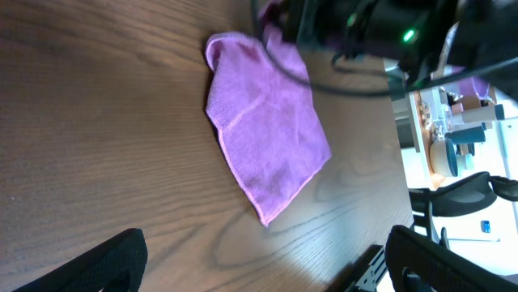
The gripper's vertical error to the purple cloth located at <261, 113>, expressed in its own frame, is 6 centimetres down.
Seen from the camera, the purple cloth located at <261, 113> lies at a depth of 40 centimetres.
